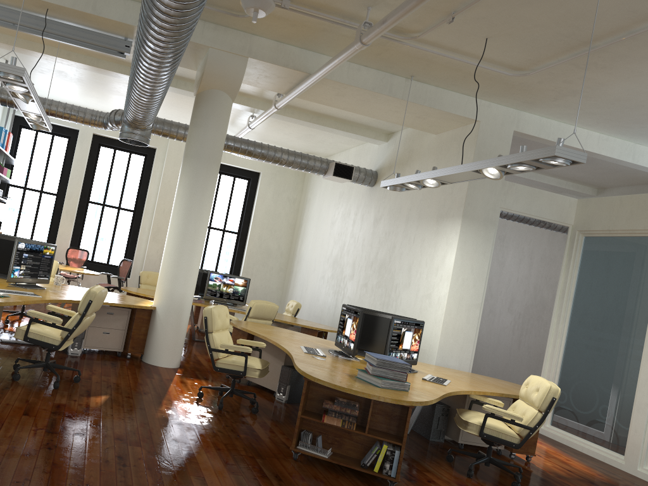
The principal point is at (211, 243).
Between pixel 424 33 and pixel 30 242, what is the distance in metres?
5.05

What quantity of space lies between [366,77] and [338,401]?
4.70 meters

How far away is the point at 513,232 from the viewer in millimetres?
13445

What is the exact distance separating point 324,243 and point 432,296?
14.5 ft

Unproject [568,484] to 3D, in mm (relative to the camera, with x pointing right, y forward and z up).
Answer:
(3567, 5612, -2414)

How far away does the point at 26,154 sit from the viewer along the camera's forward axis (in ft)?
62.0

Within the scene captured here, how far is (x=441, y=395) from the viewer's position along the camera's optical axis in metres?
4.86

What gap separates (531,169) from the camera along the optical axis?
5142mm

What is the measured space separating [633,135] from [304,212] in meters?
7.19

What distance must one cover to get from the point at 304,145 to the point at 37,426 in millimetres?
9816

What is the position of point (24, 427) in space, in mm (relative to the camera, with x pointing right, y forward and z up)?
(-1390, 4175, -1372)

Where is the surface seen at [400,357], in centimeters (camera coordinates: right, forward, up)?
(201, 600, -123)

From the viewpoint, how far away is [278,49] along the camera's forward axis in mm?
7276

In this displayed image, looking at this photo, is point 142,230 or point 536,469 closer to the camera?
point 536,469

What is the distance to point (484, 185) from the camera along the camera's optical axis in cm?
787

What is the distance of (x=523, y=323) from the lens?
41.2 ft

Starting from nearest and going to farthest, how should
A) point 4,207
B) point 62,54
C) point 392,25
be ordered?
1. point 392,25
2. point 62,54
3. point 4,207

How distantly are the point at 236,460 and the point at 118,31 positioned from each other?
5.43 metres

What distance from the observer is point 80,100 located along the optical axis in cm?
1272

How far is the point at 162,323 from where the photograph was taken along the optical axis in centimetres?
733

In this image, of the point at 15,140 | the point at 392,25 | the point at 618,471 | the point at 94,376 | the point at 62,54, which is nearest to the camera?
the point at 392,25

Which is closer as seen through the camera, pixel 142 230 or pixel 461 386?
pixel 461 386
